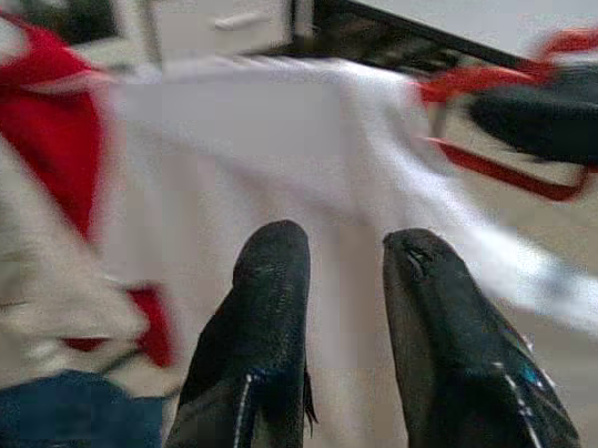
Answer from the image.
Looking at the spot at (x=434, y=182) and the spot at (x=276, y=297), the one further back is the spot at (x=434, y=182).
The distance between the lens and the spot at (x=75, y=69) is 17.0 inches.
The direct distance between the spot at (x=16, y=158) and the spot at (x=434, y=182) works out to 17.2 inches.
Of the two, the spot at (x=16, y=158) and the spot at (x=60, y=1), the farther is the spot at (x=60, y=1).
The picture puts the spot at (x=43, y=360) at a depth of 39.3 inches.
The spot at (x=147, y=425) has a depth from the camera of 34.1 inches.
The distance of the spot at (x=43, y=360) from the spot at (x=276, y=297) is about 43.9 inches.
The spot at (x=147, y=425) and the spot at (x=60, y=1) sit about 36.6 inches from each other.
